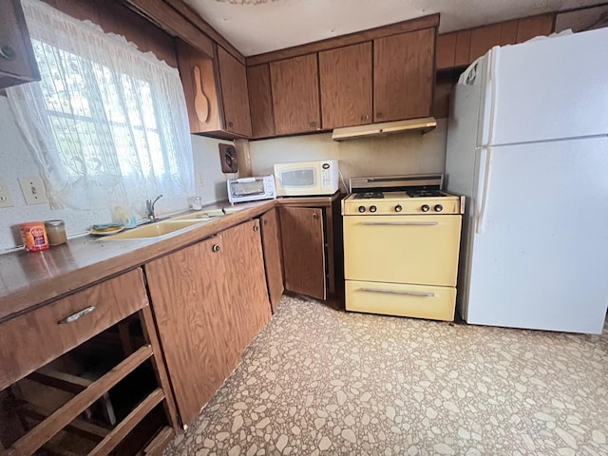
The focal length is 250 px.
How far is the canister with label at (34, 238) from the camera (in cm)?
94.6
